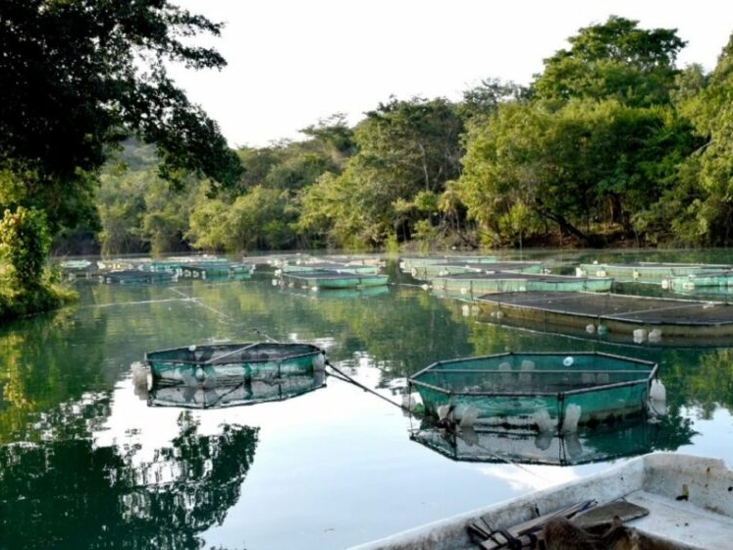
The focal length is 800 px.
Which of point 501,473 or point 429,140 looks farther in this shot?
point 429,140

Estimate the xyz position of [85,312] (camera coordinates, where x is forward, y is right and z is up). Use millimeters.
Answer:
(28948, -10085, -1358)

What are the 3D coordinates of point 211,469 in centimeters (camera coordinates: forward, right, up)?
(954, -184, -231)

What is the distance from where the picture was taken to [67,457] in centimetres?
1026

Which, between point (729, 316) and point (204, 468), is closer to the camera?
point (204, 468)

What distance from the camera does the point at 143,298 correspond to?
3399 centimetres

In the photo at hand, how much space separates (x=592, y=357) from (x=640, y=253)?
3239 centimetres

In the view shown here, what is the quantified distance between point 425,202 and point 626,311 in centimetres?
4000

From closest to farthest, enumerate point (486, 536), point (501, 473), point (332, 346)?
point (486, 536), point (501, 473), point (332, 346)

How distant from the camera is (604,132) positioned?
47.4 meters

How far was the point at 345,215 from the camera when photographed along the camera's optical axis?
6671 centimetres

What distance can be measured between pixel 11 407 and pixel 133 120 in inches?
227

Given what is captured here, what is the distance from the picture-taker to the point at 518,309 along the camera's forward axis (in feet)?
69.4

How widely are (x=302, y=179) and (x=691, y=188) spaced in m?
43.9

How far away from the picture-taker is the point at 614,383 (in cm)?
1018

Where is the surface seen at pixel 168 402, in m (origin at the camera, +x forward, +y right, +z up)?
(13.05, -3.22, -2.06)

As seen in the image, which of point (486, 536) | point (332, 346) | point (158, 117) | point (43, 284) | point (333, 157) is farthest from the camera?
point (333, 157)

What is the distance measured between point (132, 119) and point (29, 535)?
9628 millimetres

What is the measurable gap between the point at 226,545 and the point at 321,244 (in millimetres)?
70260

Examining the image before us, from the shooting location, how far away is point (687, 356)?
48.2 ft

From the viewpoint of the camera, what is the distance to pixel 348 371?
15482mm

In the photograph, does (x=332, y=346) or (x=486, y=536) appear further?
(x=332, y=346)

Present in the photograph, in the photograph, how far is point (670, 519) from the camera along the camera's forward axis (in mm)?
5702
